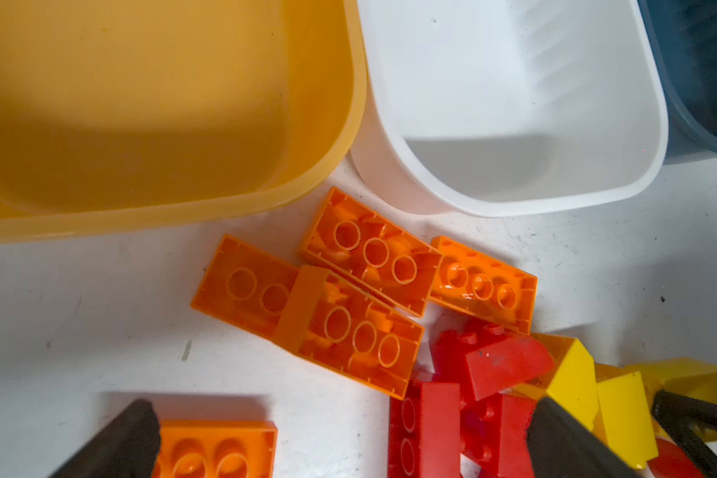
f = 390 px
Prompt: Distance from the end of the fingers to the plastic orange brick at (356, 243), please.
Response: 9.2cm

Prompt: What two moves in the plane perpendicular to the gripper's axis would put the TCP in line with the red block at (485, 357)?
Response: 6.8cm right, 5.4cm down

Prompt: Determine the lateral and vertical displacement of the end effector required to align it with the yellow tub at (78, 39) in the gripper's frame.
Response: 11.8cm left, 6.9cm up

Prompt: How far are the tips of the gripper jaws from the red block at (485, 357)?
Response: 10.8cm

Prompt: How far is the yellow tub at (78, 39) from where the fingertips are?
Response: 18.6cm

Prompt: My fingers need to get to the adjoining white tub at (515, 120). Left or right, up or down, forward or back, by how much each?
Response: 11.5cm right, 1.8cm up, 17.7cm forward

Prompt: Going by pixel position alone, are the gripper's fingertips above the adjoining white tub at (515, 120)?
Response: no

